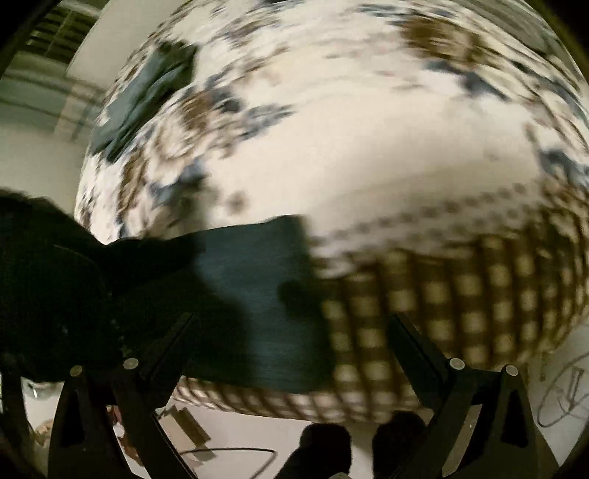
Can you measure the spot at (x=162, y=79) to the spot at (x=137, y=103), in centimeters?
5 centimeters.
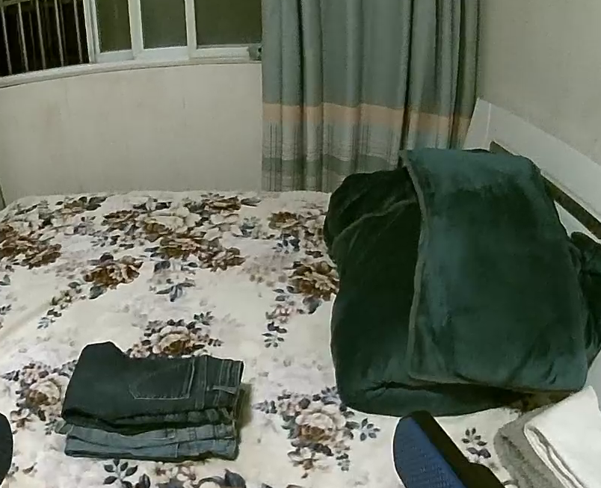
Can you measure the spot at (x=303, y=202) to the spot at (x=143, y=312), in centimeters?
78 centimeters.
